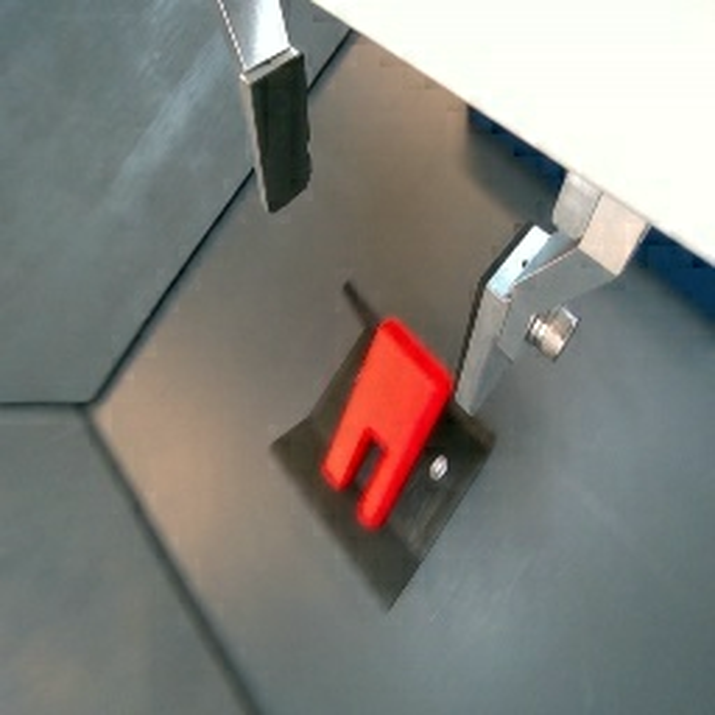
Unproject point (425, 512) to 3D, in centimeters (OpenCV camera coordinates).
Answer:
(5.5, 8.4, 31.3)

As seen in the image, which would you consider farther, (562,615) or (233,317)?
(233,317)

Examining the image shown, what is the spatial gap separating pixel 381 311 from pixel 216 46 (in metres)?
0.230

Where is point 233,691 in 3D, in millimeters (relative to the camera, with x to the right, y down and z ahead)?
(-86, 186, 320)

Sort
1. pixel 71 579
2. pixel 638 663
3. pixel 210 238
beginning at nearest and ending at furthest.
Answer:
pixel 638 663, pixel 71 579, pixel 210 238

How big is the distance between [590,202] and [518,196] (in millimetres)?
281

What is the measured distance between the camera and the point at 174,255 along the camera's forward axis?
0.405 meters

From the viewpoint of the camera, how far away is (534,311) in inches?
4.12

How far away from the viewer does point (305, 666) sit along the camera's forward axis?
0.321 meters

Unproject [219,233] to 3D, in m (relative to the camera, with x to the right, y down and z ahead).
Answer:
(-0.124, -0.089, 0.414)

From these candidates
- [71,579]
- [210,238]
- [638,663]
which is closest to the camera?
[638,663]

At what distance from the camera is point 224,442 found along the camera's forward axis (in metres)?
0.372

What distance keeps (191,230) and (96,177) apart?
0.272 ft

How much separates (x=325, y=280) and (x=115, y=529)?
0.235 metres

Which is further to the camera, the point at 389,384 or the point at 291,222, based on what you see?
the point at 291,222

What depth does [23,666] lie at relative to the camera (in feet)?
0.966

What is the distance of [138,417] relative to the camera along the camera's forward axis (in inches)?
15.71

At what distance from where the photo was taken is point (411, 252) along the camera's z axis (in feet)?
1.182

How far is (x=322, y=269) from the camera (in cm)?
37.9

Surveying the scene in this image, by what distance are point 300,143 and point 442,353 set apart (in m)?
0.213

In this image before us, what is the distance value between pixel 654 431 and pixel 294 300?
279mm

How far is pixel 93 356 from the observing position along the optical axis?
40.1 centimetres
